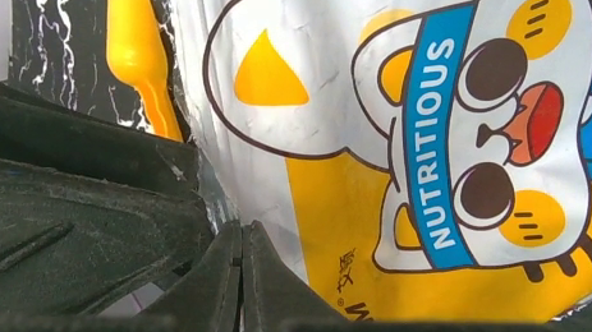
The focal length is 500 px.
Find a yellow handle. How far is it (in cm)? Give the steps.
Position in the image: (136, 54)
Endpoints: (107, 64), (164, 52)
Size in the image = sqrt((164 - 107)^2 + (64 - 52)^2) = 58 px
Physical size: about 5.8 cm
Distance = focal length * physical size / size in the image = 500 * 5.8 / 58 = 50.0 cm
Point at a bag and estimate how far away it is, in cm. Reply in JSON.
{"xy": [417, 41], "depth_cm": 15.8}
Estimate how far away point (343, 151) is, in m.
0.16
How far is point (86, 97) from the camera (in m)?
0.60
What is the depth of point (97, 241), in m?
0.12
